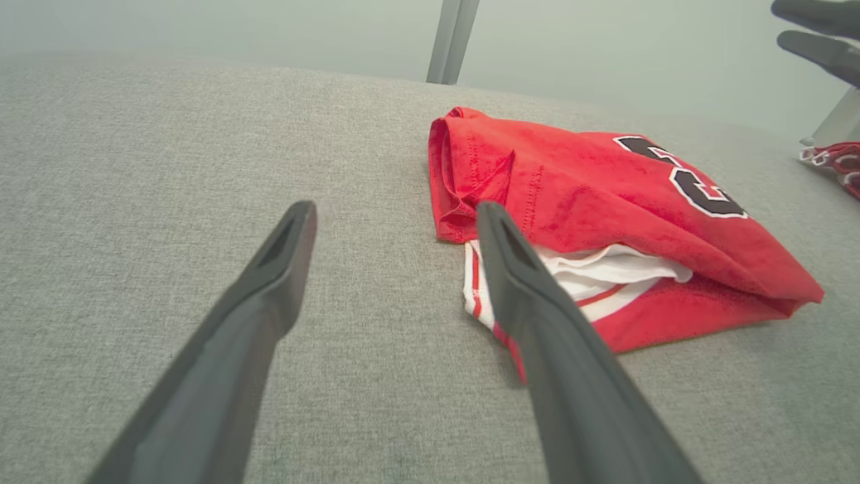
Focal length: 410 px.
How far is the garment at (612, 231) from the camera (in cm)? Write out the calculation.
True size ≈ 22.4 cm
Edges: (437, 119), (752, 322)
Size in the image = √((752 − 437)² + (322 − 119)²) = 375 px
Distance from the camera = focal length × true size / size in the image = 410 × 22.4 / 375 = 24.5 cm
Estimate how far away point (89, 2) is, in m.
0.659
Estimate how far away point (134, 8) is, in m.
0.674
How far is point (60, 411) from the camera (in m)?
0.153
